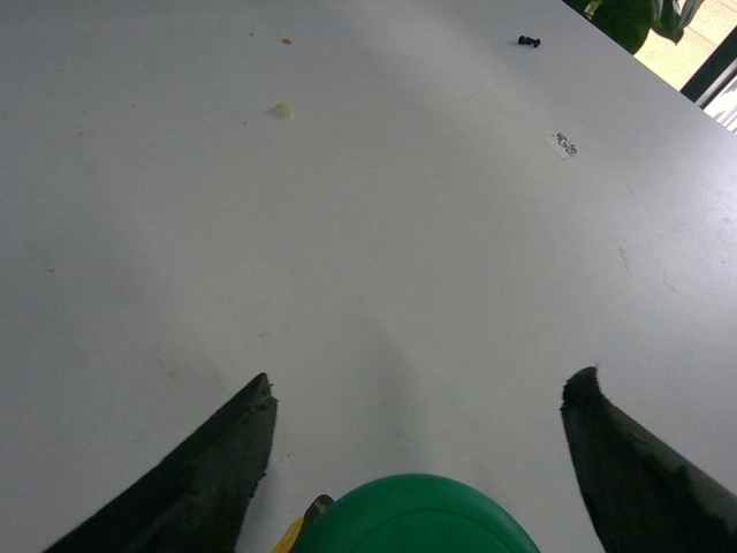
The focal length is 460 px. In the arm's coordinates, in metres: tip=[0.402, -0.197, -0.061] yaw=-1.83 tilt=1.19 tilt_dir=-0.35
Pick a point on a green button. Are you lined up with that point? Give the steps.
Green button: at (415, 516)
Spot straight below the gripper: (369, 447)
Offset right in the picture ≈ -0.005 m, ignoring height (the point only appears right of the landing spot because of the viewpoint)
Offset up in the picture ≈ -0.029 m
Picture right, in the arm's axes = (cos(yaw), sin(yaw)) = (cos(-1.83), sin(-1.83)) = (-0.256, -0.967)
Picture up, in the arm's axes = (-sin(yaw), cos(yaw)) = (0.967, -0.256)
Move = offset right × picture right + offset up × picture up = -0.005 × (-0.256, -0.967) + (-0.029) × (0.967, -0.256) = (-0.027, 0.012) m
Goal = tip + move = (0.402, -0.197) + (-0.027, 0.012) = (0.375, -0.185) m
Distance to move = √((-0.027)² + 0.012²) = 0.030 m
Lined up (within 0.02 m)? 0.030 ≥ 0.02, so no
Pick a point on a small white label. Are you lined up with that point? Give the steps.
Small white label: at (562, 143)
Spot straight below the gripper: (369, 447)
Offset right in the picture ≈ 0.108 m
Offset up in the picture ≈ 0.182 m
Picture right, in the arm's axes = (cos(yaw), sin(yaw)) = (cos(-1.83), sin(-1.83)) = (-0.256, -0.967)
Picture up, in the arm's axes = (-sin(yaw), cos(yaw)) = (0.967, -0.256)
Move = offset right × picture right + offset up × picture up = 0.108 × (-0.256, -0.967) + 0.182 × (0.967, -0.256) = (0.148, -0.151) m
Goal = tip + move = (0.402, -0.197) + (0.148, -0.151) = (0.550, -0.348) m
Distance to move = √(0.148² + (-0.151)²) = 0.211 m
Lined up (within 0.02 m)? 0.211 ≥ 0.02, so no
